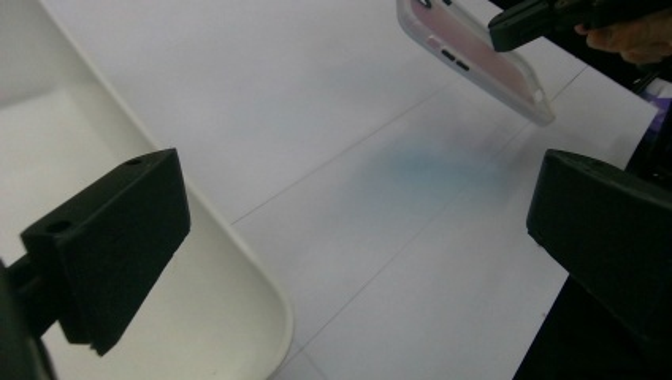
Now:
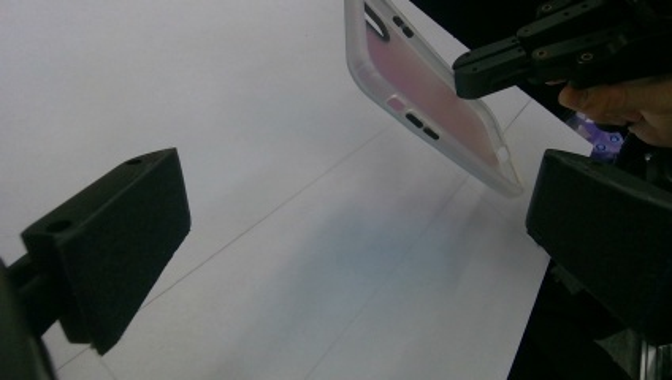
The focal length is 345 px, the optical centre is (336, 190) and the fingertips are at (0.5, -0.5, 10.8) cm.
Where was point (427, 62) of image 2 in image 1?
[466, 25]
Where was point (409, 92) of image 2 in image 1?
[446, 37]
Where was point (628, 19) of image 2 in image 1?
out of view
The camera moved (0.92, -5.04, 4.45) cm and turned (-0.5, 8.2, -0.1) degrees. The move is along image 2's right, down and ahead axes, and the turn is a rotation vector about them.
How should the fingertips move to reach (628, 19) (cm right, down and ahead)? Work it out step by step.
In image 1: out of view, so can't triangulate
Estimated depth ≈ 19.3 cm
Right of the camera ≈ 16.5 cm
Down from the camera ≈ -9.6 cm
Offset = (right, down, depth) - fingertips = (16.5, -9.6, 19.3) - (0.5, -0.5, 10.8) = (16.0, -9.1, 8.5) cm
Between the fingers? no
